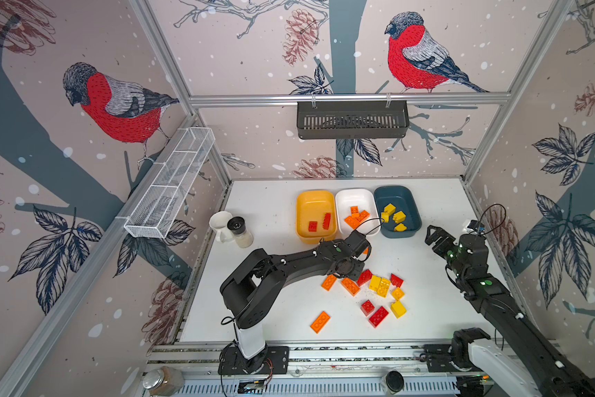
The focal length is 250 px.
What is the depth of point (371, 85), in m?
0.946
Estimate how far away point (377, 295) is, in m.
0.869
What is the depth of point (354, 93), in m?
0.968
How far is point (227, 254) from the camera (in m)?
0.980
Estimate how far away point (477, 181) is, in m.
1.239
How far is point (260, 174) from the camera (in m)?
1.248
